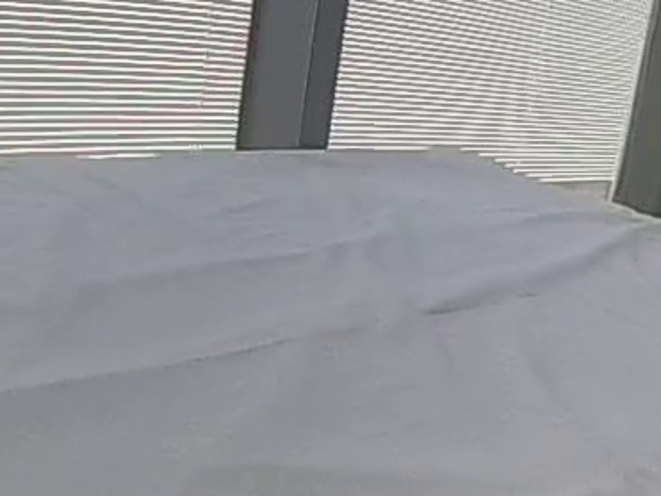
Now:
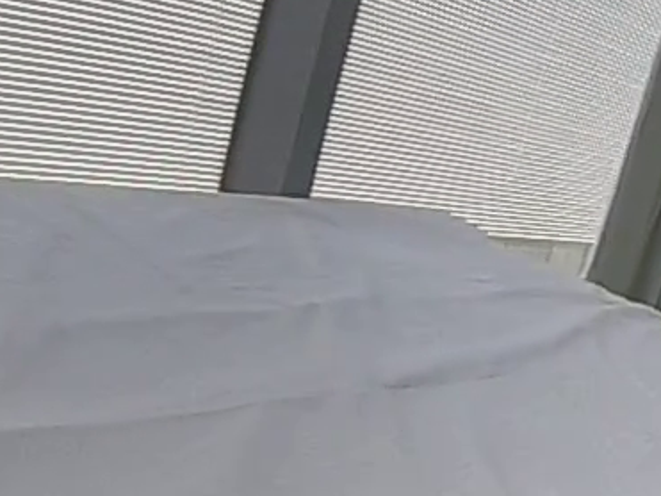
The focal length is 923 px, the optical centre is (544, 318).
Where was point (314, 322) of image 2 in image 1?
[346, 265]
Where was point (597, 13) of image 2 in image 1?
out of view
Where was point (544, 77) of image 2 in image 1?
[547, 13]
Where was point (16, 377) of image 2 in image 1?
[57, 340]
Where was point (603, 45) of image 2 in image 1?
out of view
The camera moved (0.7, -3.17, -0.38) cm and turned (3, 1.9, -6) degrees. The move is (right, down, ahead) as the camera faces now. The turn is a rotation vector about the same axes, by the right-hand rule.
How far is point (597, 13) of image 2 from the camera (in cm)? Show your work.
Match in image 1: out of view, so can't triangulate
Estimated depth ~ 204.8 cm
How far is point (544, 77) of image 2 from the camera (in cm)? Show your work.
Match in image 1: (547, 13)
Lens distortion: too large to triangulate
Estimated depth ~ 198.8 cm
